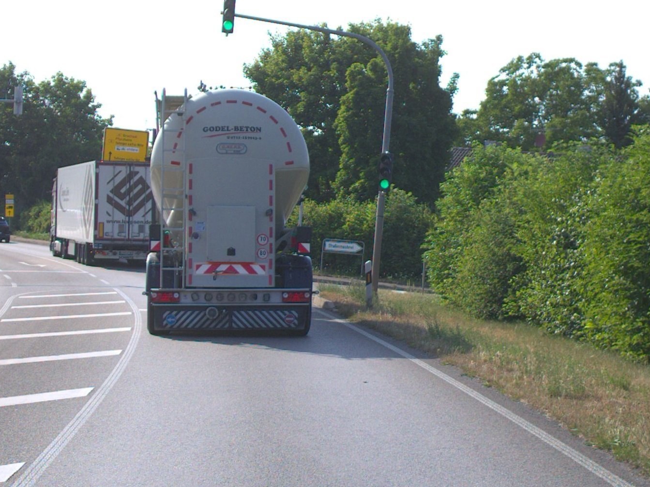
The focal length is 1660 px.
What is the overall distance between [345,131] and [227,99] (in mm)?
44719

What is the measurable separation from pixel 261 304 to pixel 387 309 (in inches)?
318

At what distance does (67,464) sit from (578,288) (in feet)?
51.1

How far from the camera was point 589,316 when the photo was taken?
2554 centimetres

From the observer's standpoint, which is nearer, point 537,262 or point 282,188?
point 282,188

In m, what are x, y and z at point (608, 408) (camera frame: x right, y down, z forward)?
(2.53, 1.47, 14.81)

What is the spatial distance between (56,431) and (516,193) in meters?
20.9

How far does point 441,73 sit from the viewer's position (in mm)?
64864

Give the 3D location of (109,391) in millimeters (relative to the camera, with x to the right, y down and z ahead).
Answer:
(-2116, 1440, 16236)

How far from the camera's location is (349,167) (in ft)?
224

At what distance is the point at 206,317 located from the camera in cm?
2460

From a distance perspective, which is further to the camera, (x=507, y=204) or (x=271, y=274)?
(x=507, y=204)

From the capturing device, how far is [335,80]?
70.1 m

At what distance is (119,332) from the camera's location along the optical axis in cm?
2557

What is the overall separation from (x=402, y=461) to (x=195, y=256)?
1467 centimetres

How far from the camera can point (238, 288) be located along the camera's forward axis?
26.6 metres

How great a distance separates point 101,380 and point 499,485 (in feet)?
25.7

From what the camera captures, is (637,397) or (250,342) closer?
(637,397)

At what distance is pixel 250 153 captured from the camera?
24.9 meters

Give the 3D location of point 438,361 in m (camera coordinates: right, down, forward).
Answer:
(1.43, 1.47, 20.77)

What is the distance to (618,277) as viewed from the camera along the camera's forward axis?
72.5 ft

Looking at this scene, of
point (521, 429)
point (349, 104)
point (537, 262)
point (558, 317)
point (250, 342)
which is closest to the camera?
point (521, 429)

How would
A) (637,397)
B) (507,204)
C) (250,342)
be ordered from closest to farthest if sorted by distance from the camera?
(637,397)
(250,342)
(507,204)
